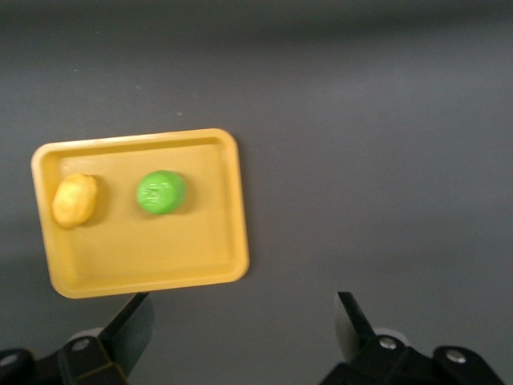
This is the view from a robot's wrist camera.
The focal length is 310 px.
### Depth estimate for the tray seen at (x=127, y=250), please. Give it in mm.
Looks like 545 mm.

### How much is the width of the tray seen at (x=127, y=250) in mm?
roughly 335 mm

